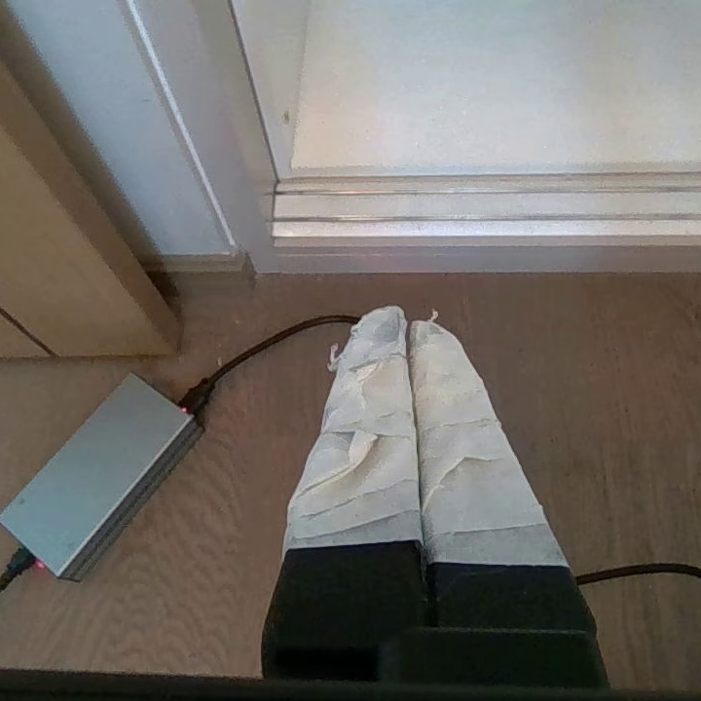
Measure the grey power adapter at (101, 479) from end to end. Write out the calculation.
Real size ≈ 20.4 cm
Edge pixels: (33, 553), (172, 403)
Apparent size = √((172 - 33)² + (553 - 403)²) = 205 px
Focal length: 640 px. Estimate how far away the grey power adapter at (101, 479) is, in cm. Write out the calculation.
Depth = focal length · real size / apparent size = 640 · 20.4 / 205 = 63.7 cm
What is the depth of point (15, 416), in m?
0.78
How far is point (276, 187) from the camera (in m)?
0.81
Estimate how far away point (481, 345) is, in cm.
76.9
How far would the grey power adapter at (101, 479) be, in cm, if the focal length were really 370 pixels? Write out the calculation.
Depth = focal length · real size / apparent size = 370 · 20.4 / 205 = 36.8 cm
